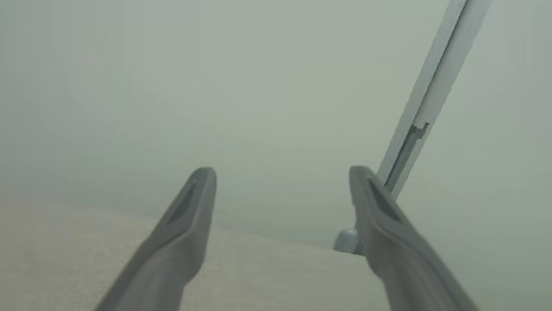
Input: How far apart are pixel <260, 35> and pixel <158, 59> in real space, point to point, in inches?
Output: 5.4 inches or so.
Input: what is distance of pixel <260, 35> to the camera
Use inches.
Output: Around 17.0 inches.
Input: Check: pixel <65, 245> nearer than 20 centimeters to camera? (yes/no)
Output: No.
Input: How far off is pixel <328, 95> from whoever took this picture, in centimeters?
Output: I'd estimate 46.8 centimeters.
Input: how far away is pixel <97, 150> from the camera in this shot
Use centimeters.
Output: 48.6 centimeters, roughly.
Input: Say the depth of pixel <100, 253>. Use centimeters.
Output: 31.2 centimeters, roughly.
